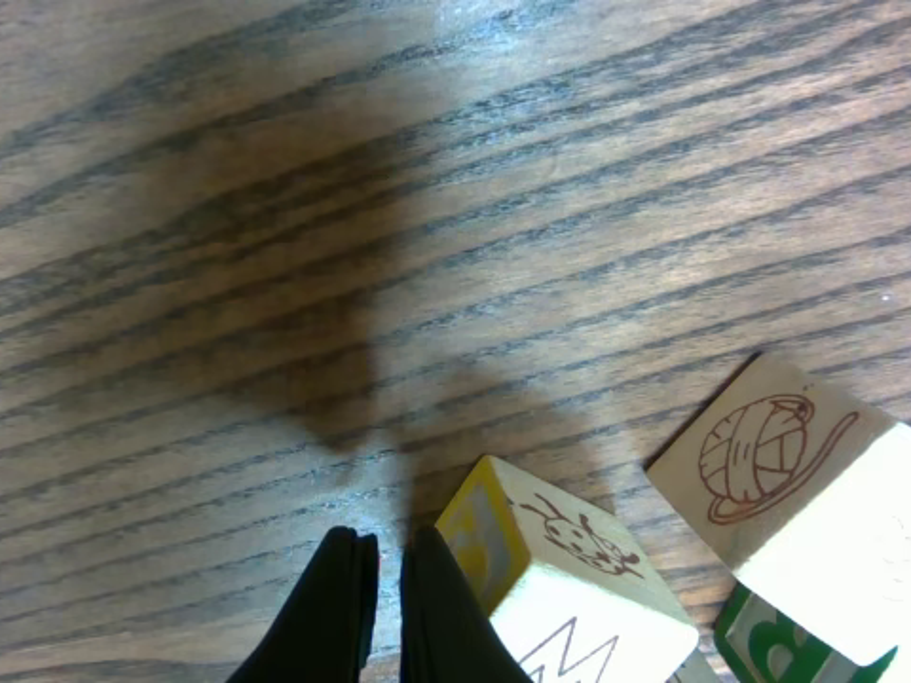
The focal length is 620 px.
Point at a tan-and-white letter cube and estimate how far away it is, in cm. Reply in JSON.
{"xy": [811, 486], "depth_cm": 8.5}
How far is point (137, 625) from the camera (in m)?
0.121
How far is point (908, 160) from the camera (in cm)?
9.8
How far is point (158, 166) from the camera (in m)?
0.094
